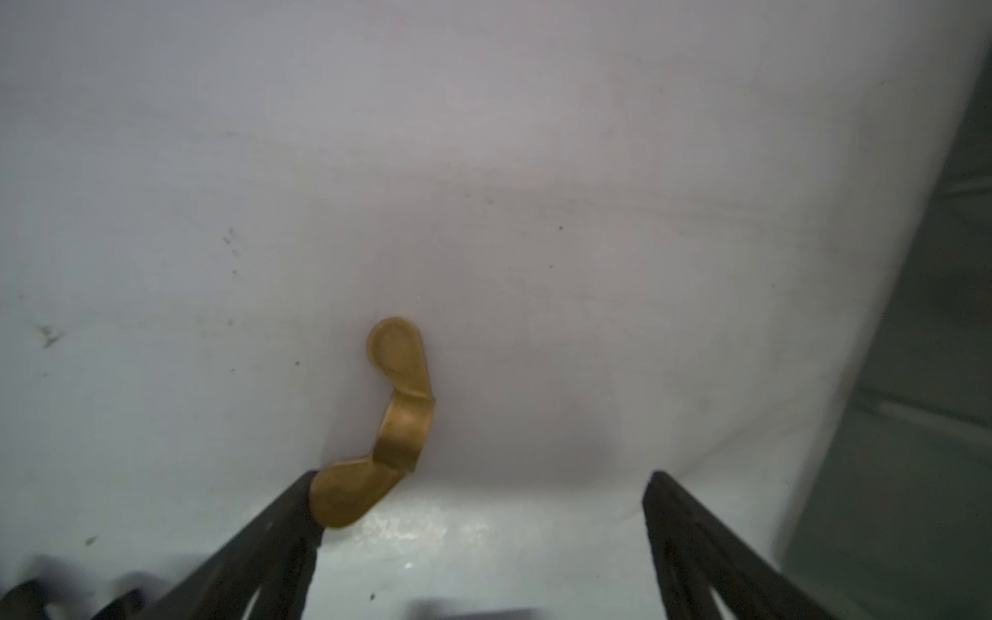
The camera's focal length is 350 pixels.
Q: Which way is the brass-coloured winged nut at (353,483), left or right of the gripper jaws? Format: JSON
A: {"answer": "left"}
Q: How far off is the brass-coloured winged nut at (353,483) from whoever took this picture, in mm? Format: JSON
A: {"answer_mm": 90}
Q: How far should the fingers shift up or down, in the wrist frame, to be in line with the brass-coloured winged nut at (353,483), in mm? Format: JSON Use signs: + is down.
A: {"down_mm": -7}
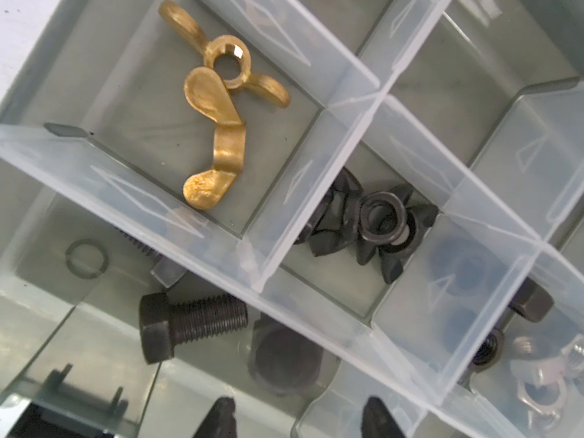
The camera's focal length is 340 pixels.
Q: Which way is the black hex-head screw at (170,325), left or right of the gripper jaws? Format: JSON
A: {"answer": "left"}
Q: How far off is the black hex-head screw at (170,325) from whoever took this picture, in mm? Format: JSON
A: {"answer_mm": 129}
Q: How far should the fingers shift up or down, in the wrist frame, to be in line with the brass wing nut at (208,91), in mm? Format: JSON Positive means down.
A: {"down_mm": -73}
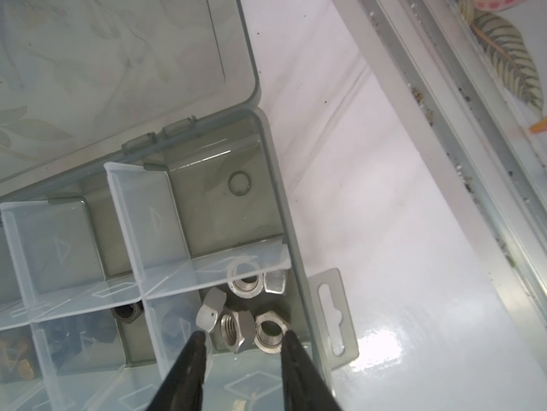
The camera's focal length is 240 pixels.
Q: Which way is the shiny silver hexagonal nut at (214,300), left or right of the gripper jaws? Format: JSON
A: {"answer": "left"}
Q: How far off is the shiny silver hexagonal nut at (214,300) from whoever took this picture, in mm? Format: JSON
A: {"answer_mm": 151}
